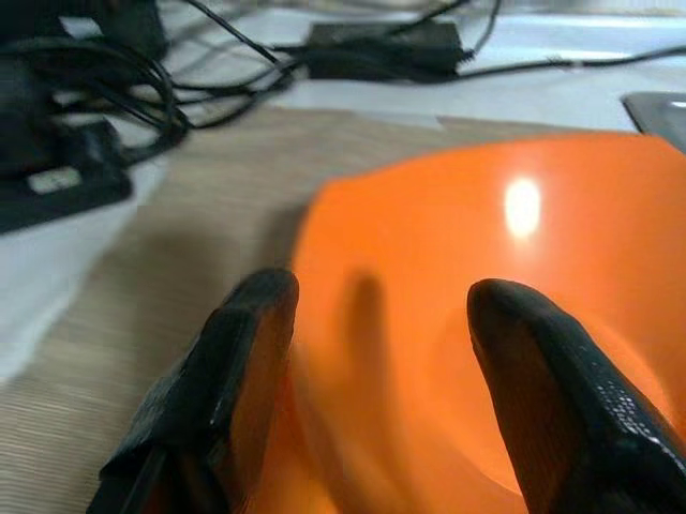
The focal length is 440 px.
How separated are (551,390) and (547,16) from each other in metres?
0.438

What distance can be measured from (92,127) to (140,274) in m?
0.121

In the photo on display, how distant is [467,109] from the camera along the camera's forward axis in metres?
0.355

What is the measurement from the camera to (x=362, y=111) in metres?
0.354

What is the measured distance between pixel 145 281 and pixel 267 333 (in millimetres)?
180

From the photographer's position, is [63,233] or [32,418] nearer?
[32,418]

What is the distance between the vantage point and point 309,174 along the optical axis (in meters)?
0.294

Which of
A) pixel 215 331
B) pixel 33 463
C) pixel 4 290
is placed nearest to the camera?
pixel 215 331

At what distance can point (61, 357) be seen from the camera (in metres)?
0.200

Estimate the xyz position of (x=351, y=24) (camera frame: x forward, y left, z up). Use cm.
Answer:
(40.3, -0.3, 21.6)

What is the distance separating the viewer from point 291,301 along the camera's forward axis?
0.097m

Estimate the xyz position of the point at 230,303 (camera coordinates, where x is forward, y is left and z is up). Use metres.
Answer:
(0.083, 0.022, -0.009)

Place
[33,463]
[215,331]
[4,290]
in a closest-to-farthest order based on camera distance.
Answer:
[215,331] → [33,463] → [4,290]

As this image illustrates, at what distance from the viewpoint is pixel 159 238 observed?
256mm

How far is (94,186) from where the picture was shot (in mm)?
268

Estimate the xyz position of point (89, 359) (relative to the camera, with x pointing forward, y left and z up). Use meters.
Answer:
(0.198, 0.119, -0.048)

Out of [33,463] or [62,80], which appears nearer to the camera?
[33,463]

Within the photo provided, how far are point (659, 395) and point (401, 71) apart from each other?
1.036 ft

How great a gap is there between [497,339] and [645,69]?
0.431 m

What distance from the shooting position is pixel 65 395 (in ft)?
0.607

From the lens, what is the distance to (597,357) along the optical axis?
0.220 feet

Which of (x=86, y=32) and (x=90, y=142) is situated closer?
(x=90, y=142)

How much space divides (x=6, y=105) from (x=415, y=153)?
0.799 feet
